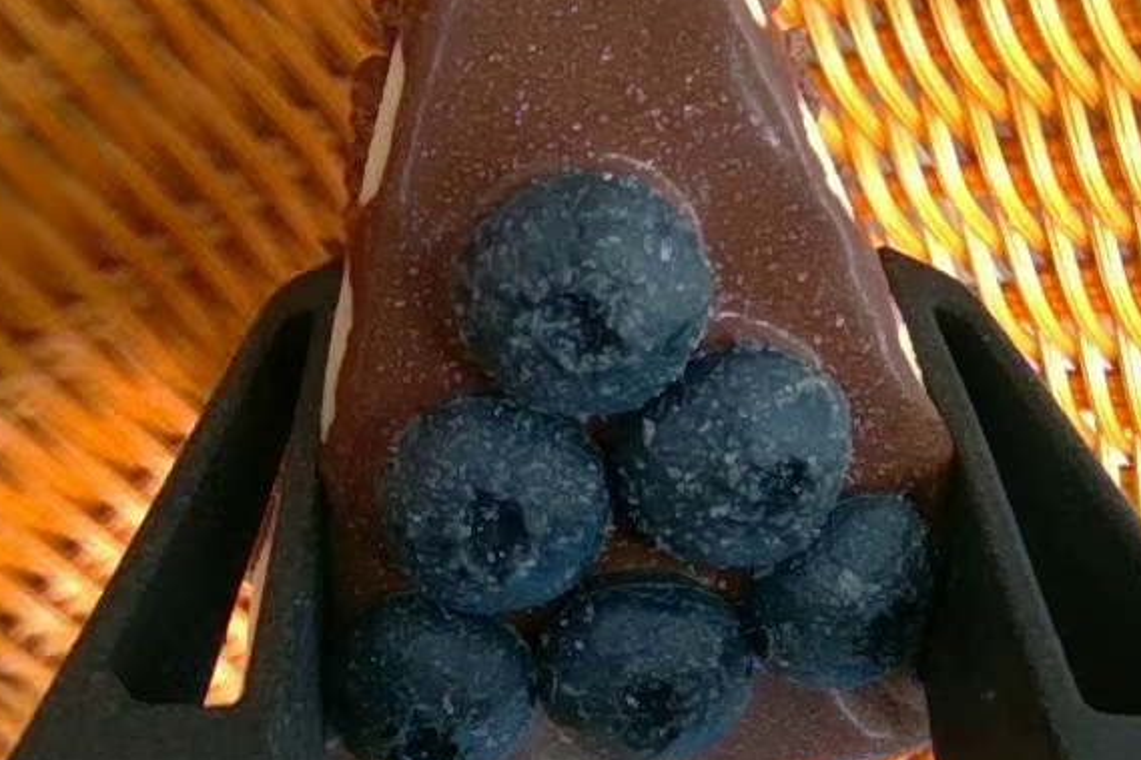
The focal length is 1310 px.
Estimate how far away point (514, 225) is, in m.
0.082
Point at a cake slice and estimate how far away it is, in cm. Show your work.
Pixel: (638, 438)
Edge pixels: (347, 222), (857, 222)
Size in the image = 857 - 347 = 510 px
Actual size ≈ 3.5 cm
Distance = focal length × actual size / size in the image = 1310 × 3.5 / 510 = 9.0 cm
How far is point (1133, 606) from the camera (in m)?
0.083
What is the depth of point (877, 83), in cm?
16.7
